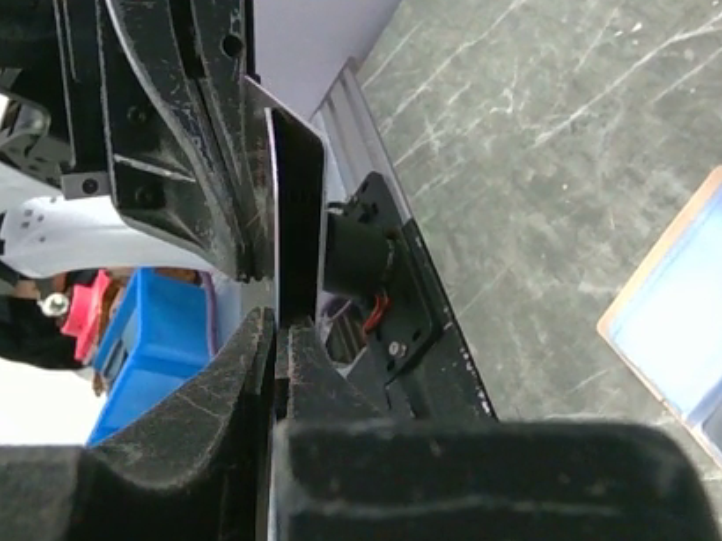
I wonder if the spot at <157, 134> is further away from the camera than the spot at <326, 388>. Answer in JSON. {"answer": true}
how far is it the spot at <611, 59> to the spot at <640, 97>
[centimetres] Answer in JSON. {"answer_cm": 4.0}
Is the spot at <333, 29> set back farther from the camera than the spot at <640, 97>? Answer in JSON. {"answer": true}
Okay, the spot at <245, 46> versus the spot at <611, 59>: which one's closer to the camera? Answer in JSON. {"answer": "spot at <245, 46>"}
